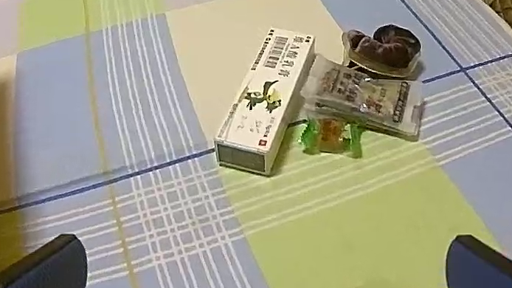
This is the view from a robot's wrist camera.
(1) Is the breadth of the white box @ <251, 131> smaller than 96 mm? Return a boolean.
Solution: True
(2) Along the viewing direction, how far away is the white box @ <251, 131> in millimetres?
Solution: 372
